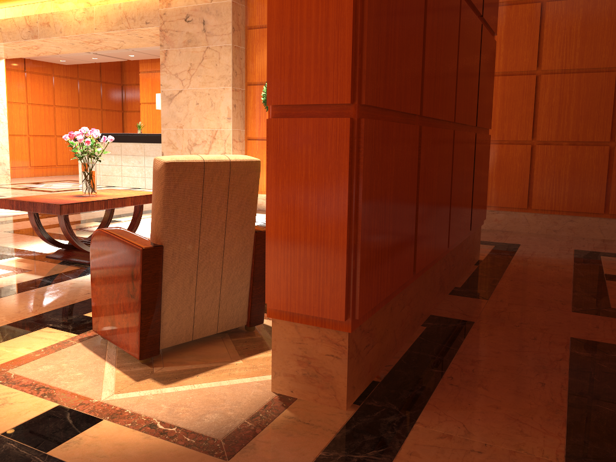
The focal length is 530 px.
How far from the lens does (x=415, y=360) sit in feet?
8.41

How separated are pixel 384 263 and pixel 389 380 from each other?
21.1 inches

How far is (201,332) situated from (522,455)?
153 centimetres

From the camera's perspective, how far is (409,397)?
219 cm

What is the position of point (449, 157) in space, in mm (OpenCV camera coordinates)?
(864, -316, 3249)

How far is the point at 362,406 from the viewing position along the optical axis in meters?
2.10

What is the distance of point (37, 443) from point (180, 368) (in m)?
0.71

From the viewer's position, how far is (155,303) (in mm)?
2405

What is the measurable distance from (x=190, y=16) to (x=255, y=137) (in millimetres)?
1999

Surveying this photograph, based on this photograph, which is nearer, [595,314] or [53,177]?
[595,314]

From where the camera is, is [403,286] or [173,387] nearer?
[173,387]

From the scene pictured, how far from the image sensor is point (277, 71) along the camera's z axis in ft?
6.58

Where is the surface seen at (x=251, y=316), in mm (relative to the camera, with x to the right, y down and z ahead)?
(-300, 571, 2844)

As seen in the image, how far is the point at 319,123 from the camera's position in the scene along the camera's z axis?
1.95 meters

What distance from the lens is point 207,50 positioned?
305 inches

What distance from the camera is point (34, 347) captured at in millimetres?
2646

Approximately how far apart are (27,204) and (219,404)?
9.51ft

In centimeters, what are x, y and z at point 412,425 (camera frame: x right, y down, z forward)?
(39, 80, 197)

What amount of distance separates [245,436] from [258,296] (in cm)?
102

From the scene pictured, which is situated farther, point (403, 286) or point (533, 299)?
point (533, 299)

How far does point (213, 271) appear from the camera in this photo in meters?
2.61

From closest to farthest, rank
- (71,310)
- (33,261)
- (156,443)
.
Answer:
1. (156,443)
2. (71,310)
3. (33,261)

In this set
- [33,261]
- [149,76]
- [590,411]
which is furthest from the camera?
[149,76]
